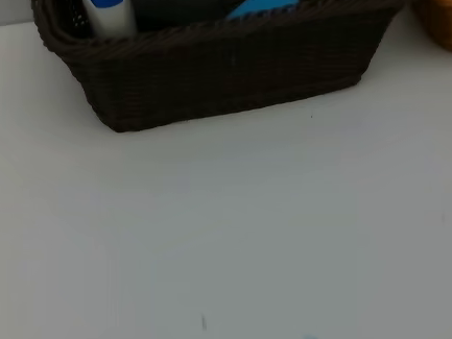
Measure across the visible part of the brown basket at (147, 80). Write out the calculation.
Real size: about 24.6 cm
Opposite edges: (65, 62), (369, 62)
Size in the image = 369 - 65 = 304 px
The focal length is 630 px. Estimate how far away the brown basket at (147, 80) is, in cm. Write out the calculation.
Depth = focal length * real size / size in the image = 630 * 24.6 / 304 = 51.0 cm
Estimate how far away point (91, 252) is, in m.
0.45
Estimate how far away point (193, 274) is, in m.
0.44
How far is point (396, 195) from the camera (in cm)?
48.7
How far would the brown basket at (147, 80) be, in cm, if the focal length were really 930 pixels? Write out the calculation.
Depth = focal length * real size / size in the image = 930 * 24.6 / 304 = 75.3 cm
